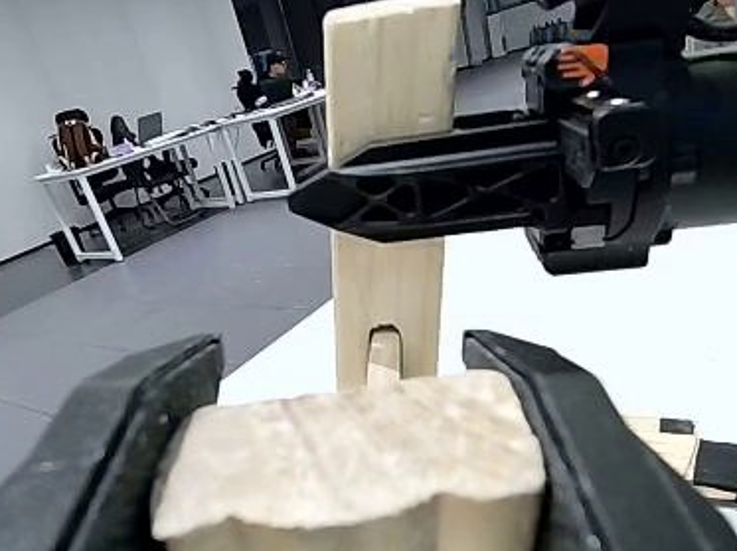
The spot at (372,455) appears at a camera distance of 6.1 cm.
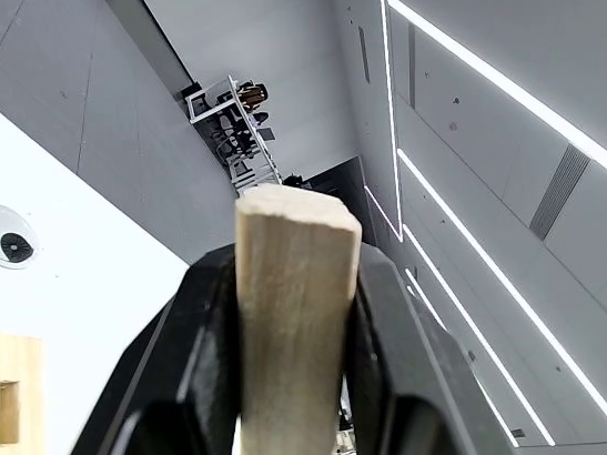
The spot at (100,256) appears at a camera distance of 36.4 cm.
